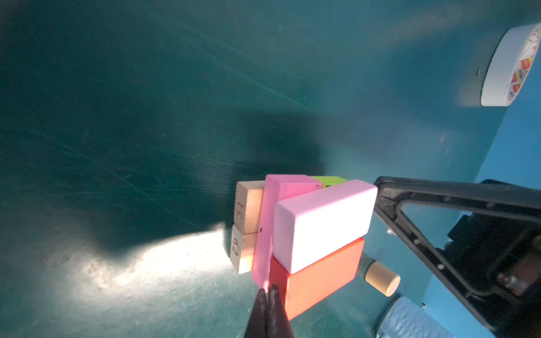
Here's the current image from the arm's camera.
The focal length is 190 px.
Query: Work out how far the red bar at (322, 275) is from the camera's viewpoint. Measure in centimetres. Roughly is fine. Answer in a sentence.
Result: The red bar at (322, 275) sits about 10 cm away.
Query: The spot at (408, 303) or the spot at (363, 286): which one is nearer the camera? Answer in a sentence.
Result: The closer one is the spot at (363, 286).
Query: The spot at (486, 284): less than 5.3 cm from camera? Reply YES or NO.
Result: NO
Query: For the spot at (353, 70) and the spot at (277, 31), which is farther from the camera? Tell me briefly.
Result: Looks like the spot at (353, 70).
